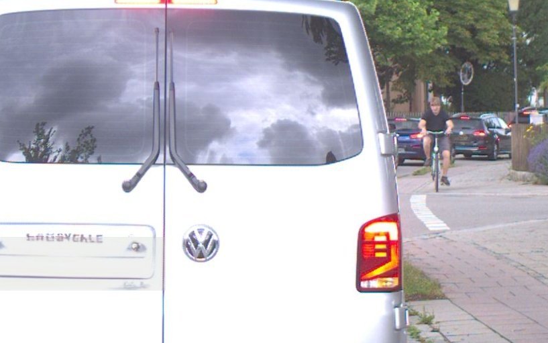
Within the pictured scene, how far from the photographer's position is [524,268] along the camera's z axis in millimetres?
20642

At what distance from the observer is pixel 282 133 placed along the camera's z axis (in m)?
8.36

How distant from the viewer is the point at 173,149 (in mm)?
8233

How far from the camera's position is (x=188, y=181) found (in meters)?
8.31

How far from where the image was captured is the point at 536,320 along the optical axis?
1648cm

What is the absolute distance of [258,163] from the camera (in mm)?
8356

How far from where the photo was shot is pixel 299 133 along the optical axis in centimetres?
829

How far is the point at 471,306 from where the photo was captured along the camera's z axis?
18011 millimetres

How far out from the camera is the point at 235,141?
27.3 ft
